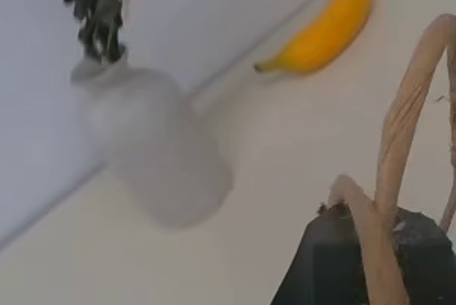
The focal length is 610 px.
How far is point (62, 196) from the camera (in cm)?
59.5
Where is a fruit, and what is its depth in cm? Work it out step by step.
Position in the image: (323, 40)
Edges: (311, 21), (341, 51)
Size in pixels = sqrt((341 - 311)^2 + (51 - 21)^2) = 42 px
Actual size: about 4.1 cm
Distance = focal length * actual size / size in pixels = 610 * 4.1 / 42 = 59.5 cm
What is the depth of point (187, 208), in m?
0.481
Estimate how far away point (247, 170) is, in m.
0.514
